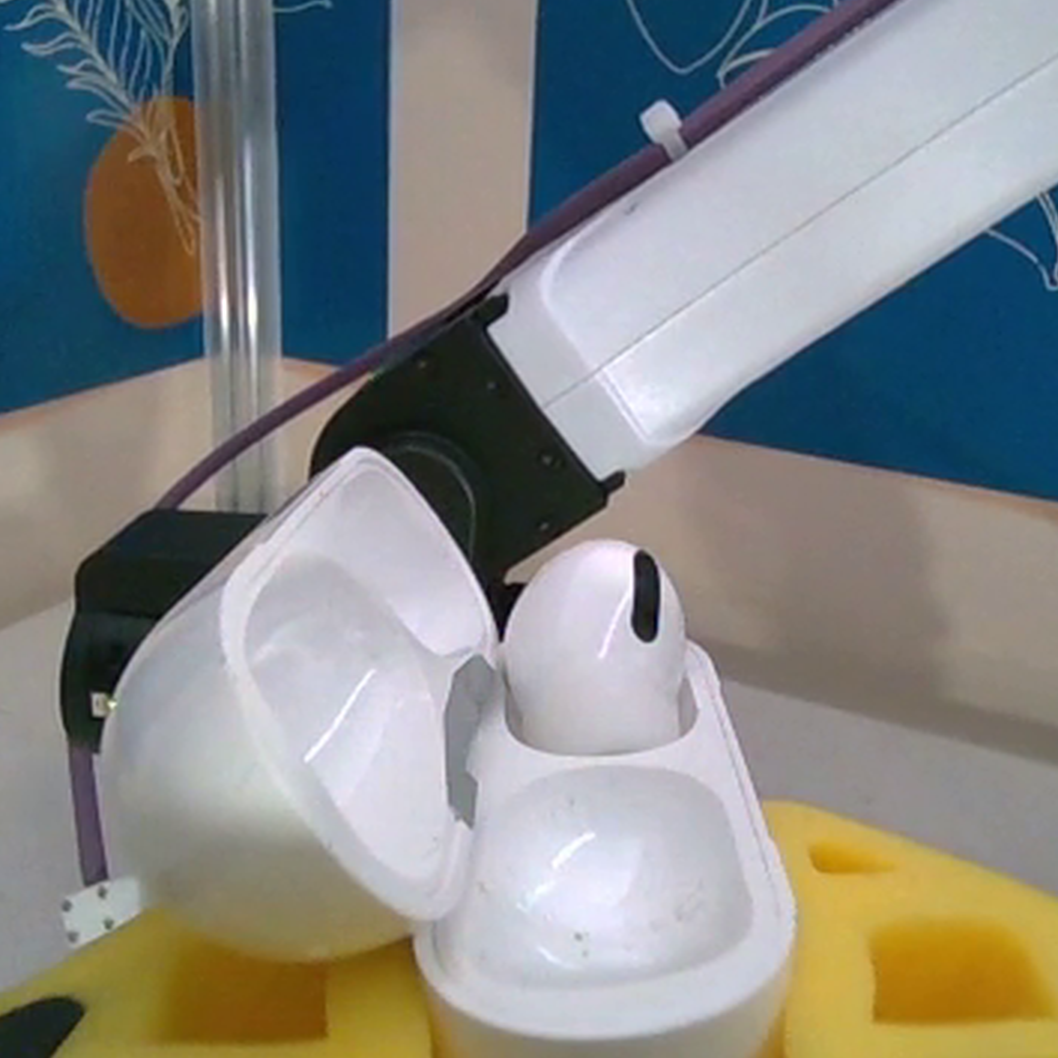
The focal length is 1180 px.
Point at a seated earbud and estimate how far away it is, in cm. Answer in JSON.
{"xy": [599, 626], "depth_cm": 8.8}
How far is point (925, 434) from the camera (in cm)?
70.7
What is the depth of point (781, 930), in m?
0.064
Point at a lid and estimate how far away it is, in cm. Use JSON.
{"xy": [273, 736], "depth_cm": 5.9}
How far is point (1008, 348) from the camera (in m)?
0.674
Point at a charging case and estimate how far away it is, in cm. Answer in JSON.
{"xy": [327, 790], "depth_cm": 6.0}
